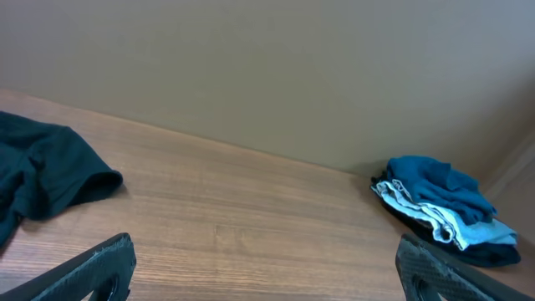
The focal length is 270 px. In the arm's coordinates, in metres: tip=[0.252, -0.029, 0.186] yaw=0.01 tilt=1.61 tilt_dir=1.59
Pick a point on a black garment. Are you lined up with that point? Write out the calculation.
Black garment: at (56, 176)
Where the gripper would land if it went straight down: below the picture
Offset right in the picture ≈ -0.224 m
Offset up in the picture ≈ 0.236 m
Picture right, in the arm's axes = (cos(yaw), sin(yaw)) = (cos(0.01), sin(0.01)) = (1.000, 0.010)
Picture up, in the arm's axes = (-sin(yaw), cos(yaw)) = (-0.010, 1.000)
Move = offset right × picture right + offset up × picture up = -0.224 × (1.000, 0.010) + 0.236 × (-0.010, 1.000) = (-0.226, 0.234) m
Target = tip + move = (0.252, -0.029) + (-0.226, 0.234) = (0.026, 0.205) m
Length of the move = √((-0.226)² + 0.234²) = 0.325 m
Lined up (within 0.02 m)? 0.325 ≥ 0.02, so no
